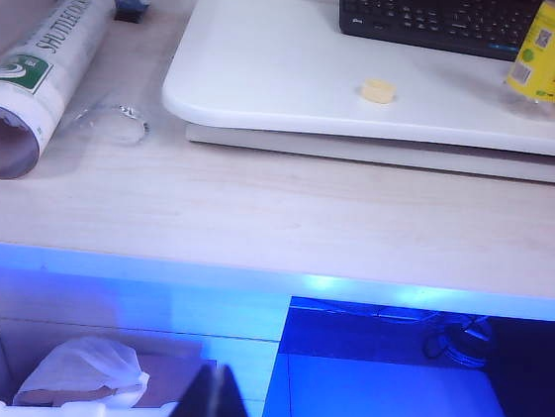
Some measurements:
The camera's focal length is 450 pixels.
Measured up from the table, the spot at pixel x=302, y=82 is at 5.7 cm.
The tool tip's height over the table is 15.0 cm.
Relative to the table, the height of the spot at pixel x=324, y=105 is 5.7 cm.
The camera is 23.7 cm above the table.
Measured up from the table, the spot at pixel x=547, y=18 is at 15.6 cm.
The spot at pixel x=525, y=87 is 8.9 cm above the table.
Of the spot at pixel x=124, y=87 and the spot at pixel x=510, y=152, the spot at pixel x=124, y=87 is lower.
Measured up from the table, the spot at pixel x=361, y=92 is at 6.1 cm.
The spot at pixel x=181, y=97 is 5.7 cm above the table.
